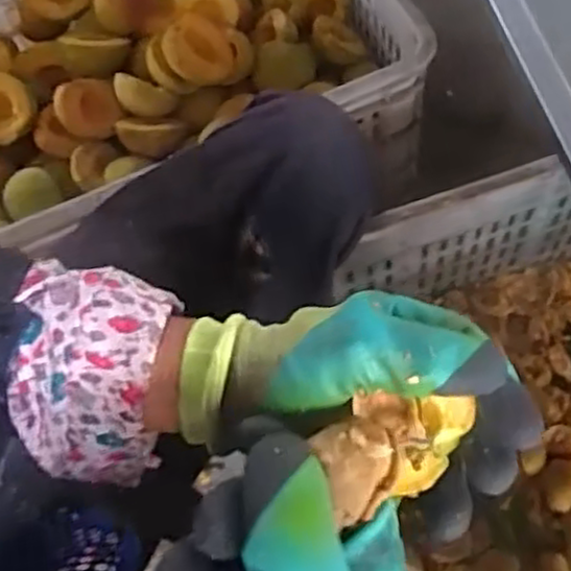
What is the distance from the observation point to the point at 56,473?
37.3 centimetres

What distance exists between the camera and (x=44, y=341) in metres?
0.335

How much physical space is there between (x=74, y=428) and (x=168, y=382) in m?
0.048

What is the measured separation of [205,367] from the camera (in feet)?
1.085

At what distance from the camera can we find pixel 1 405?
1.129 ft

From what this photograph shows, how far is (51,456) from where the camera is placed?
1.188ft

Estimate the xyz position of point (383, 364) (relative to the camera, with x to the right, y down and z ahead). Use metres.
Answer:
(0.043, 0.032, 0.312)

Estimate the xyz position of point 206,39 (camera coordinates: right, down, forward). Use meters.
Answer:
(-0.074, -0.240, 0.711)

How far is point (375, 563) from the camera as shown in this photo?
292 millimetres

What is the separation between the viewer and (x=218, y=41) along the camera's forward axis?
71.2 centimetres

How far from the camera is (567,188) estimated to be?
2.070 ft

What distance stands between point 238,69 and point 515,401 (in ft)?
1.644

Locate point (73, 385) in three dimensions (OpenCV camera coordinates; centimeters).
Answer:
(-8.4, 3.9, 33.9)

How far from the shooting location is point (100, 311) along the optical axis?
0.340m
